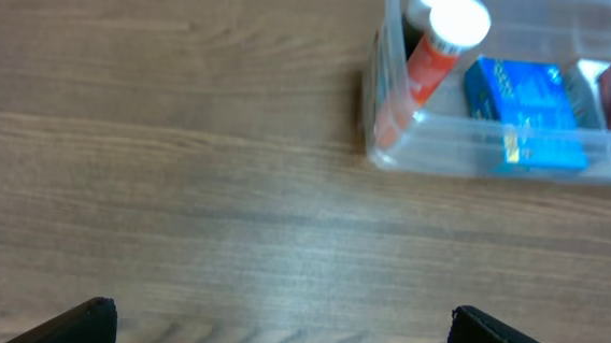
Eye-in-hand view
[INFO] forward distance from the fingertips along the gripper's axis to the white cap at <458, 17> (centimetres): 15.5
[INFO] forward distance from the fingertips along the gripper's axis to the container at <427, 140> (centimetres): 17.6
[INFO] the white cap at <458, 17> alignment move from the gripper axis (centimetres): right 10.3, then up 7.6
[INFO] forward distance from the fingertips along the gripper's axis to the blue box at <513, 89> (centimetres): 26.2
